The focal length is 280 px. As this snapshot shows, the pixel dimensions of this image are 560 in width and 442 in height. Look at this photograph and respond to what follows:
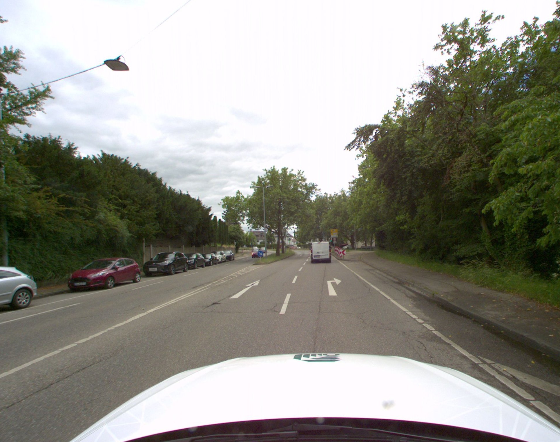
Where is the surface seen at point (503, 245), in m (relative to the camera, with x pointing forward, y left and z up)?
(9.67, -8.46, -0.90)

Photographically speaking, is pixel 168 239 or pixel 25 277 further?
pixel 168 239

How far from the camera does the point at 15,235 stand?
45.8ft

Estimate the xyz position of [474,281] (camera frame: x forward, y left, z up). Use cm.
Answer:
(837, -636, -195)

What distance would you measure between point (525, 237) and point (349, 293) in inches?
251

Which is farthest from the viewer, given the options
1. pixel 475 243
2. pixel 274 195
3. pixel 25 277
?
pixel 274 195

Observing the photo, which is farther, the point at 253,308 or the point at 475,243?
the point at 475,243

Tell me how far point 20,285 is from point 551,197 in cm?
1492

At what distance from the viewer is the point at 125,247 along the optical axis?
21.7 m

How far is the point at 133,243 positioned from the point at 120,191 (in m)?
3.77

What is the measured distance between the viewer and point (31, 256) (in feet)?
47.3

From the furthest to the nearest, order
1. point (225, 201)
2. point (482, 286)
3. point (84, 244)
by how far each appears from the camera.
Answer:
point (225, 201)
point (84, 244)
point (482, 286)

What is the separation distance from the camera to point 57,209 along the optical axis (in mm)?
14871

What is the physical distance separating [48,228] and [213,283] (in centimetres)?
867

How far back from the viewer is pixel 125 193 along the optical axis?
22.6 meters

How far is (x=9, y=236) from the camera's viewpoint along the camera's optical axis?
13.2m

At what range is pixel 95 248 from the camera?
18.6 m

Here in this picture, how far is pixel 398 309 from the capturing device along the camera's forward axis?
641cm

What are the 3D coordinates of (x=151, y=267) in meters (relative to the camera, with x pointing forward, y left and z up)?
(20.48, 8.73, -3.25)

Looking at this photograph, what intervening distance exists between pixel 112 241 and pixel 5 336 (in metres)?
14.4

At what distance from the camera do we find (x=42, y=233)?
1518cm

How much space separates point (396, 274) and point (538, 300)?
7.16 meters

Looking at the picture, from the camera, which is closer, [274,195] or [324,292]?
[324,292]
